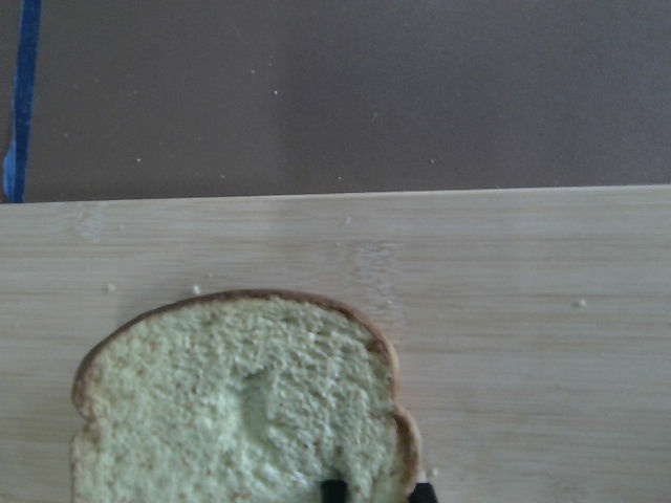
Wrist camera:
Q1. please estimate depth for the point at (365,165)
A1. about 19.1 cm

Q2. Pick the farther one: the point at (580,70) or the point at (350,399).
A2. the point at (580,70)

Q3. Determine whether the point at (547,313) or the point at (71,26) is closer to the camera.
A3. the point at (547,313)

